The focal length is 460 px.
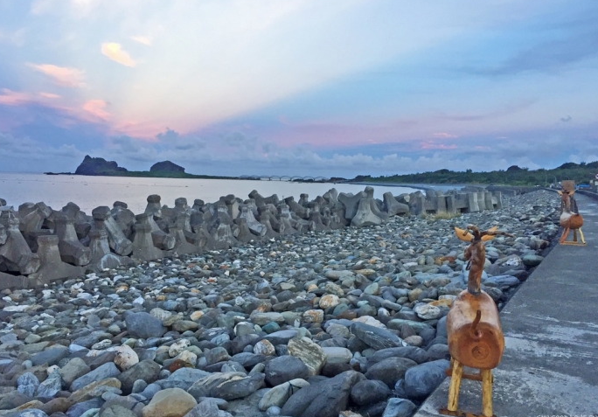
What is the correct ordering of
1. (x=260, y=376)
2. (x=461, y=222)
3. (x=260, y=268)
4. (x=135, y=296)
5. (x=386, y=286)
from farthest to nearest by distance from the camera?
(x=461, y=222), (x=260, y=268), (x=135, y=296), (x=386, y=286), (x=260, y=376)

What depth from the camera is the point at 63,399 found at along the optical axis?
2624 millimetres

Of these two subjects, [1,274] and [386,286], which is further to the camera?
[1,274]

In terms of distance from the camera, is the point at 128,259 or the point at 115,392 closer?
the point at 115,392

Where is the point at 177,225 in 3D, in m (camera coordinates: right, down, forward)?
(-2.63, 0.36, 9.92)

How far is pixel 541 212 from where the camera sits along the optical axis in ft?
41.7

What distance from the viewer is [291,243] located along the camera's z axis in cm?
1137

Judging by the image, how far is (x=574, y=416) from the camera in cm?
186

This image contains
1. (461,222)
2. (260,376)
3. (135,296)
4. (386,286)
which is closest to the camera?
(260,376)

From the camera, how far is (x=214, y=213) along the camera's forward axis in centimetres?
1224

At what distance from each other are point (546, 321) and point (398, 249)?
558cm

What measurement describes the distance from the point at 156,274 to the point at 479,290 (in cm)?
640

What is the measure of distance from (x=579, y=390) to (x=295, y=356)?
1.51m

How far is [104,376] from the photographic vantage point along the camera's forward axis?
9.96 ft

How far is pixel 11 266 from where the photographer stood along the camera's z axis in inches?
272

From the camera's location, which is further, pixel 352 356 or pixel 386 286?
pixel 386 286

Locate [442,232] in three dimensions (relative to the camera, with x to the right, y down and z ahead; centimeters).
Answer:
(354, 60, 1126)

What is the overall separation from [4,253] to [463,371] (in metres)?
7.12

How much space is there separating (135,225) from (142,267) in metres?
1.24

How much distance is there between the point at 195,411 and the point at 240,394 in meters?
0.41

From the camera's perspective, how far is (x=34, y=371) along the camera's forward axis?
10.7 ft

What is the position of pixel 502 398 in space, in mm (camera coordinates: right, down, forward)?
(886, 827, 1998)

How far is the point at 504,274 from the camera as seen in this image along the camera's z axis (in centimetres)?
453
